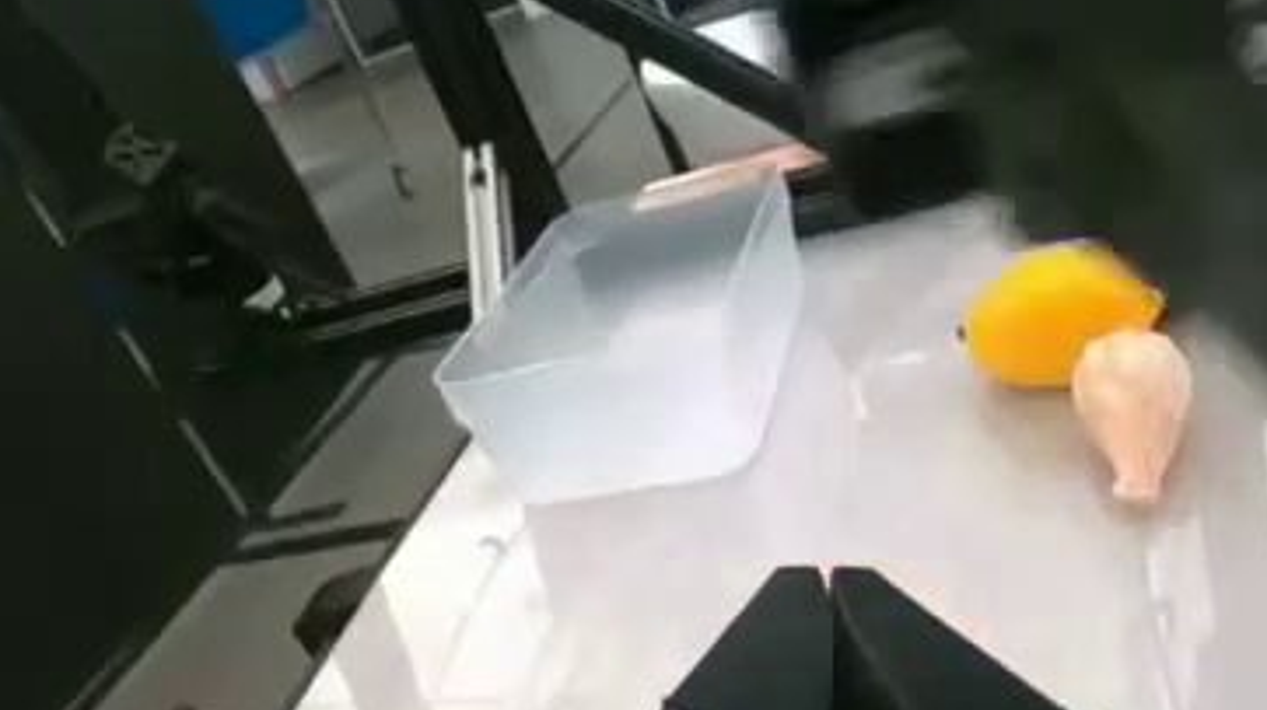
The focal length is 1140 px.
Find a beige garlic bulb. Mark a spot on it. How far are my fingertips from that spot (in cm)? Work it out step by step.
Where the fingertips would meet: at (832, 602), depth ≈ 10.9 cm
Beige garlic bulb: at (1128, 382), depth ≈ 35.9 cm
Forward = object depth - fingertip depth = 35.9 - 10.9 = 25.0 cm
Right of the fingertips ≈ 11.8 cm
Down from the fingertips ≈ -2.7 cm
Distance = sqrt(forward^2 + right^2 + down^2) = sqrt(25.0^2 + 11.8^2 + (-2.7)^2) = 27.8 cm
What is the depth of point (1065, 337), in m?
0.401
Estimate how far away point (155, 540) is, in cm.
233.3
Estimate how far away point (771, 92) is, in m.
0.613
